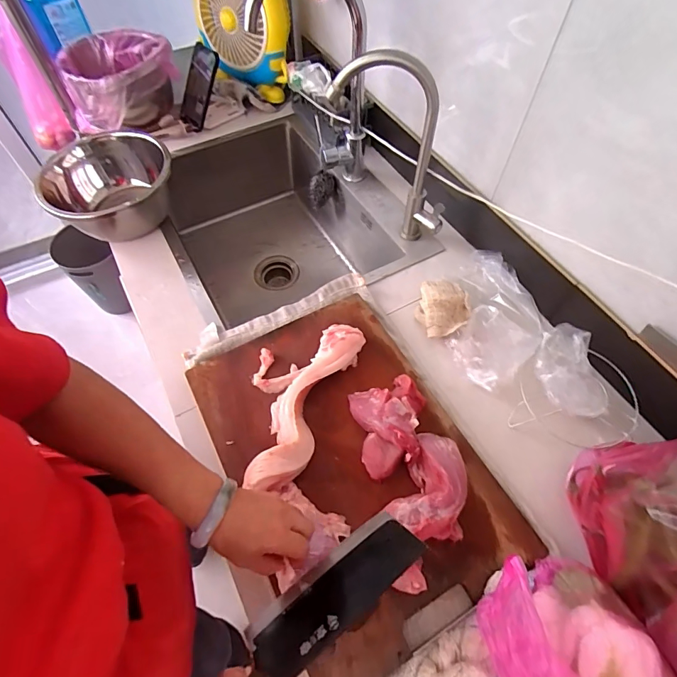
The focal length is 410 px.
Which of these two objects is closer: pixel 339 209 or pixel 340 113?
pixel 340 113

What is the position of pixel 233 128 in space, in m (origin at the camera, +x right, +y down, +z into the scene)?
(-0.266, -0.532, 1.033)

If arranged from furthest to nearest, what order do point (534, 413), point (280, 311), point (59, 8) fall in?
point (59, 8) > point (280, 311) > point (534, 413)

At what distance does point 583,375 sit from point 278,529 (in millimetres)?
452

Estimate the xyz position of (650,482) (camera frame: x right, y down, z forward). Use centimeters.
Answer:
(31.4, 14.5, 41.1)

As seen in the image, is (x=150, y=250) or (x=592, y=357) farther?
(x=150, y=250)

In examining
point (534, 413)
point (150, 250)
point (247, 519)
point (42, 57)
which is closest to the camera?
point (247, 519)

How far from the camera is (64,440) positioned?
352 mm

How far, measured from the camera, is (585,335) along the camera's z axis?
1.919ft

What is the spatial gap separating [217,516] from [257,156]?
0.974m

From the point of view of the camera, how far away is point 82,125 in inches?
39.05

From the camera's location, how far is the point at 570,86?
0.495m

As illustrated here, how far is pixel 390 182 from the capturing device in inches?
35.77

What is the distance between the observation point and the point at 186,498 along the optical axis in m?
0.385

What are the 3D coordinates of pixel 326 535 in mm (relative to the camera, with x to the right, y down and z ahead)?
(-15, 232, 481)

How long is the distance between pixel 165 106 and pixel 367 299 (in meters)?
0.773

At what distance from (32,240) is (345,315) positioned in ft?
5.674

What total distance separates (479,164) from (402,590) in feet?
2.084

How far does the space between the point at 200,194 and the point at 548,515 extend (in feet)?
3.960

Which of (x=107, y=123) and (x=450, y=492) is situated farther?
(x=107, y=123)

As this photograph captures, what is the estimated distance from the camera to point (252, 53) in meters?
0.973

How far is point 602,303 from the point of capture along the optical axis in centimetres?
58.6

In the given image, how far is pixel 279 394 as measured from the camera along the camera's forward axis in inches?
22.83
